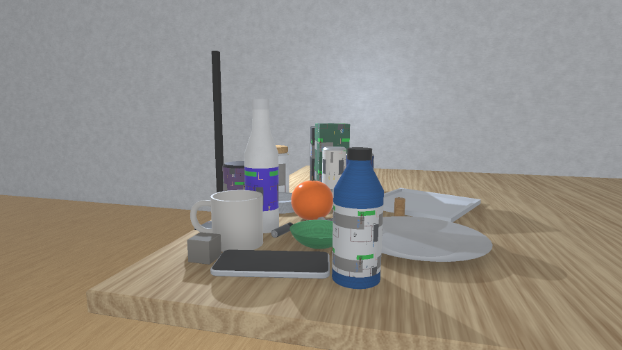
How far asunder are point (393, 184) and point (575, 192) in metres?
0.48

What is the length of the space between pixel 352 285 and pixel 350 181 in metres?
0.13

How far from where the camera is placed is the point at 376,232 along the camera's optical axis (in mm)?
439

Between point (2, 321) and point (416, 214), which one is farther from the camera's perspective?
point (2, 321)

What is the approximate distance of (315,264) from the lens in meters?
0.49

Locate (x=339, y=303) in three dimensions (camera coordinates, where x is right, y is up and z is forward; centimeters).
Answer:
(3.2, -14.3, 41.0)

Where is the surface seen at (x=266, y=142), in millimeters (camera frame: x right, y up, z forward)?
(-76, 55, 626)

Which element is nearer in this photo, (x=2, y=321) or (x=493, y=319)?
(x=493, y=319)

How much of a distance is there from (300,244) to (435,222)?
0.846ft

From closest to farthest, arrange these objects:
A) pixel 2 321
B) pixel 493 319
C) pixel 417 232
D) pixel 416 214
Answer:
pixel 493 319 < pixel 417 232 < pixel 416 214 < pixel 2 321

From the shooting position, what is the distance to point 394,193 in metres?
0.95

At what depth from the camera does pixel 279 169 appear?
0.87 m

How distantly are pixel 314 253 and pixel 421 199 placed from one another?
0.45m

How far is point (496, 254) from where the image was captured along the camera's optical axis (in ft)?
1.82

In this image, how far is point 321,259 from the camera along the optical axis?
1.677ft

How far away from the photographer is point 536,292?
43.9 centimetres

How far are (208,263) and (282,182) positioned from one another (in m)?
0.39

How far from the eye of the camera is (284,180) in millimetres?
884

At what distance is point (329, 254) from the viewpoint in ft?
1.81

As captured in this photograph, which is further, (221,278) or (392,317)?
(221,278)

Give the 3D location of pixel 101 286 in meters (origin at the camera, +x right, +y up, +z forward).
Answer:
(-0.254, -0.135, 0.445)

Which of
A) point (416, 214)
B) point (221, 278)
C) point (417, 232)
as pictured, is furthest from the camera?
point (416, 214)

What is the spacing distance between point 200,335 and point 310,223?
4.274ft
